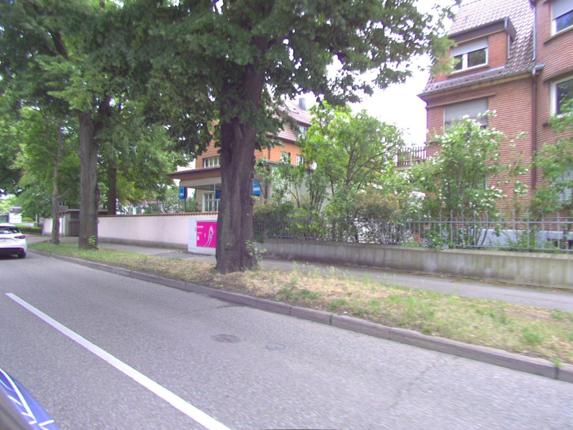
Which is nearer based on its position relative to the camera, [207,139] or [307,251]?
[207,139]

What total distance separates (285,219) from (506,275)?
24.5ft

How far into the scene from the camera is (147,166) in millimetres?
24323

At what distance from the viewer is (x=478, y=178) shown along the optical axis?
1025cm

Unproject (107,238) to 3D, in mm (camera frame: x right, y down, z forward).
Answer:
(-12201, 1564, 24943)

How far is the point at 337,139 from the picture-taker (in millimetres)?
15222

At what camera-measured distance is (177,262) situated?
12.3 meters

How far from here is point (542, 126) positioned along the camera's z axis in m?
12.6

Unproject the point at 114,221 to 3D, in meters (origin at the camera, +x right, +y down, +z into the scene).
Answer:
(-11.35, 0.40, 24.15)

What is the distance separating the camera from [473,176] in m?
11.1

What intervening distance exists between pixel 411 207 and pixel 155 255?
36.5 ft

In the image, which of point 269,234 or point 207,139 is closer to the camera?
point 207,139

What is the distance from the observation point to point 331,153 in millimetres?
13771

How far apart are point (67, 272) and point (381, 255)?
382 inches

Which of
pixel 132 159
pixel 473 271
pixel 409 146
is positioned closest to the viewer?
pixel 473 271

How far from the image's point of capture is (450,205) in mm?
10890

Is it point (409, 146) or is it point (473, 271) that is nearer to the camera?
point (473, 271)

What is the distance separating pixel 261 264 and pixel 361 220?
12.8 ft

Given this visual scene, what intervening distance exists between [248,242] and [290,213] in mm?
5255

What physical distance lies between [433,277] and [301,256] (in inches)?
194

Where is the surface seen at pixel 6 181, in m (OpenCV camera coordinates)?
(-27.26, -3.22, 35.94)

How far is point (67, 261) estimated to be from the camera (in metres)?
14.6

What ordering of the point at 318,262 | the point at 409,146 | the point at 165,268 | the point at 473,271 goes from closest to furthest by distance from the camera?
the point at 473,271, the point at 165,268, the point at 318,262, the point at 409,146
